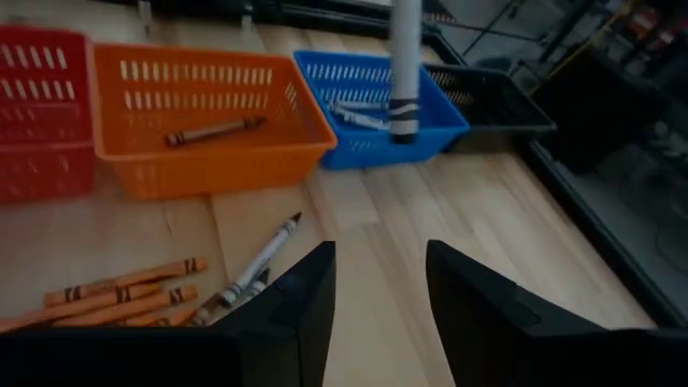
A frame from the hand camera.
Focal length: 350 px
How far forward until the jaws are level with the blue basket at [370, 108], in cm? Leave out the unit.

31.4

